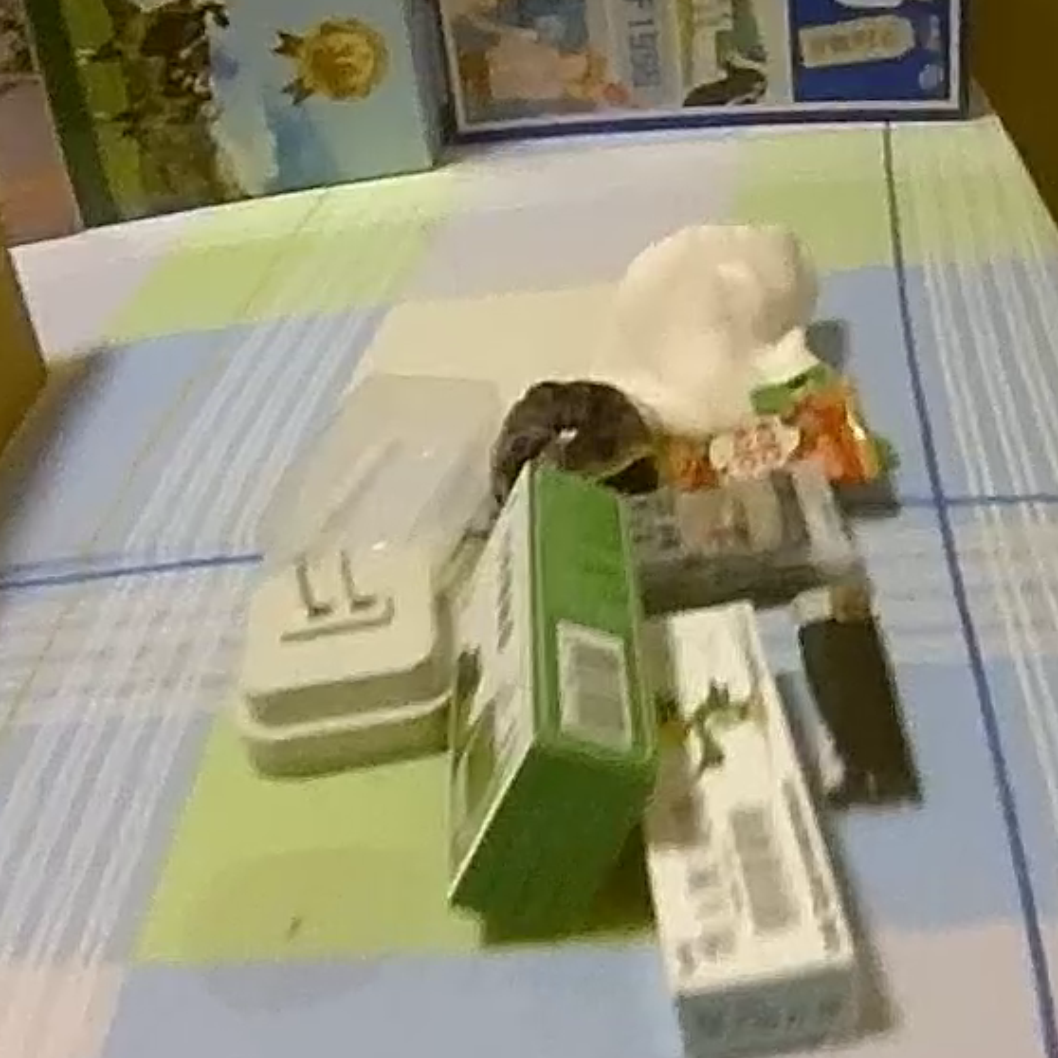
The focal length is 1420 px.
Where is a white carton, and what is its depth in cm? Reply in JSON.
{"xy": [755, 893], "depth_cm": 30.9}
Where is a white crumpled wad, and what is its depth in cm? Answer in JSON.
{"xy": [717, 315], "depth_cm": 48.2}
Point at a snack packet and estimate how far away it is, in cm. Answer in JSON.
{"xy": [774, 438], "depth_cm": 45.1}
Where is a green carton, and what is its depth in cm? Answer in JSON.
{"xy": [556, 704], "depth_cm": 30.6}
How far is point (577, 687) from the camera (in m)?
0.313
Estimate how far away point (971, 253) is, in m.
0.592
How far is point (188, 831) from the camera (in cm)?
37.2
